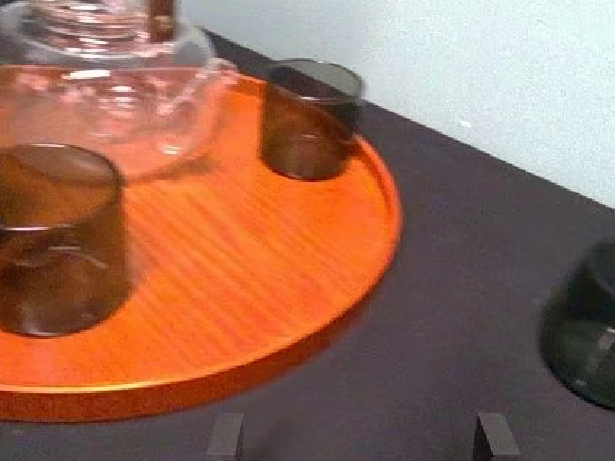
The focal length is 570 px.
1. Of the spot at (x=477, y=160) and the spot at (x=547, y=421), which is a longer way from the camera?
It would be the spot at (x=477, y=160).
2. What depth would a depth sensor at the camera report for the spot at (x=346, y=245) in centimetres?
Approximately 33.4 cm.
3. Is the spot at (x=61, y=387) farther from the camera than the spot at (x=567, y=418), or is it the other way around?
The spot at (x=567, y=418), it's more distant.
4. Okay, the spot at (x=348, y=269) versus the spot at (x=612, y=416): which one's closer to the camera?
That's the spot at (x=612, y=416).
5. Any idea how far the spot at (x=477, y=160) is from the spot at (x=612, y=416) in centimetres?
I'd say 24.9 cm.
